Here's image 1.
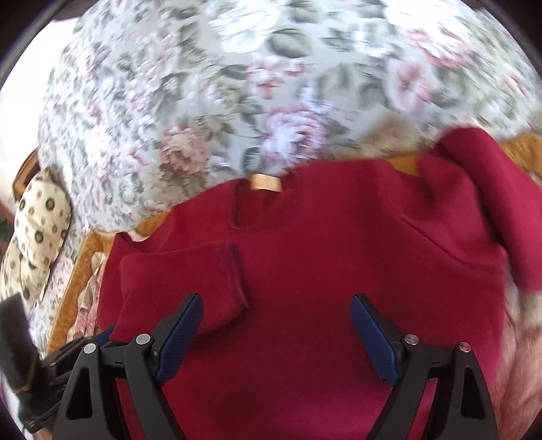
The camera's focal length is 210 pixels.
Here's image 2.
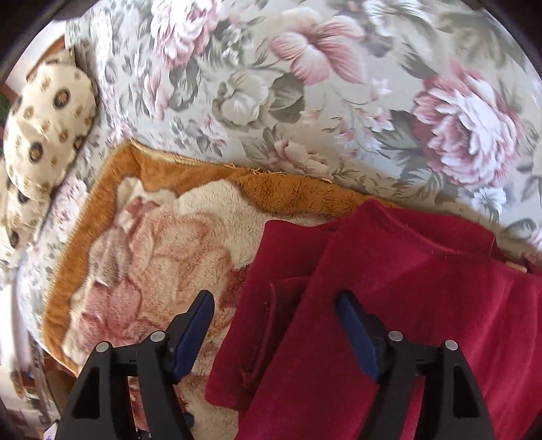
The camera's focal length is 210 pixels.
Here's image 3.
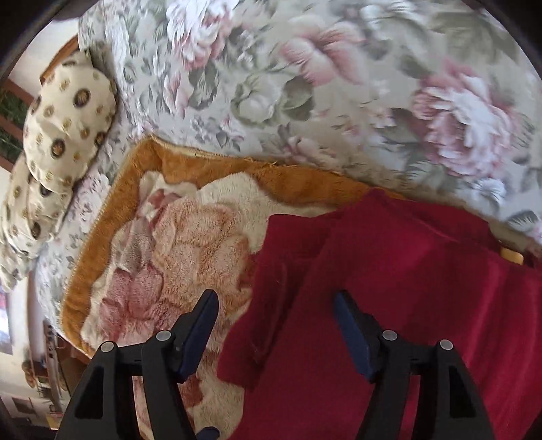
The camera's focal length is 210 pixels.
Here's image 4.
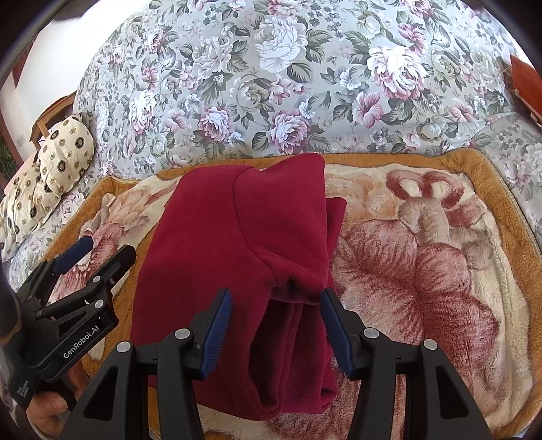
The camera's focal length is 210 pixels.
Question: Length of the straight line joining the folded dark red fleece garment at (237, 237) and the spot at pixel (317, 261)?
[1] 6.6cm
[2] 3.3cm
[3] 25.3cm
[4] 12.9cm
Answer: 1

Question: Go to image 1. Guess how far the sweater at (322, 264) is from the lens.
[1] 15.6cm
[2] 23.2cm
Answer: 1

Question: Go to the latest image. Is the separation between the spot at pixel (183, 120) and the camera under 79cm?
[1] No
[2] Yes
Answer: 2

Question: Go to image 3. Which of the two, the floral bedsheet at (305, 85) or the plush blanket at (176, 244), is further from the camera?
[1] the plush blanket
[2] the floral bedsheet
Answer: 1

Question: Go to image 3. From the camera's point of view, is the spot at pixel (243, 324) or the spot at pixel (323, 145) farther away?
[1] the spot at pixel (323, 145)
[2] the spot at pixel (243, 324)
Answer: 1

